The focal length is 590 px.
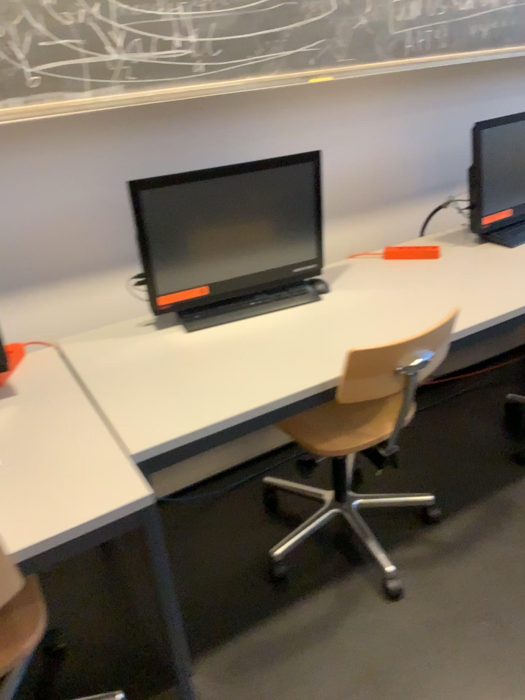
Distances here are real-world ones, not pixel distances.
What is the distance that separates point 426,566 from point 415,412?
0.84m

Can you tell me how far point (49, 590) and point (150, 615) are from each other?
1.07 feet

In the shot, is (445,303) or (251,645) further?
(445,303)

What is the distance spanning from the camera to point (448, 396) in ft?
8.50

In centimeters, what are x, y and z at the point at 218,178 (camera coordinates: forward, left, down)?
(165, 12, -46)

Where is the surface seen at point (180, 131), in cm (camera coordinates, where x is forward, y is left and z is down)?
(193, 27, -70)

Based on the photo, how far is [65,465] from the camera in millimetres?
1182

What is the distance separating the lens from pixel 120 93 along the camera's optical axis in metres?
1.56

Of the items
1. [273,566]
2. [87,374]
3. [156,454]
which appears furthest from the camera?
[273,566]

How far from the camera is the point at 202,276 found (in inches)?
68.9

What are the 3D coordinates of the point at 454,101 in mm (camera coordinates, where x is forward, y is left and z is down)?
(2451, -806, -1009)

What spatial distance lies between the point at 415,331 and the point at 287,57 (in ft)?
2.97

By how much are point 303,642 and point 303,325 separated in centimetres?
87

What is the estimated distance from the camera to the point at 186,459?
225 centimetres

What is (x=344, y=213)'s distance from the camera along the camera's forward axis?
7.81 ft

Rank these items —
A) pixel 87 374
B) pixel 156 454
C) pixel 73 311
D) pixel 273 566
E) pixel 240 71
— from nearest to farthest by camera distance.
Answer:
pixel 156 454 < pixel 87 374 < pixel 240 71 < pixel 273 566 < pixel 73 311

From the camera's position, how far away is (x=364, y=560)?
5.96 ft

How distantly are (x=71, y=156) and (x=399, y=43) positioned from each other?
1.13 metres

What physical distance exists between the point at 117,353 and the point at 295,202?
70 centimetres

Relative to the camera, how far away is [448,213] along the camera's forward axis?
2.53 meters

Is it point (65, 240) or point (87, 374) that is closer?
point (87, 374)

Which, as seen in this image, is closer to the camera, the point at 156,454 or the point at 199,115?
the point at 156,454

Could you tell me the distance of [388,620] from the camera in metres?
1.62
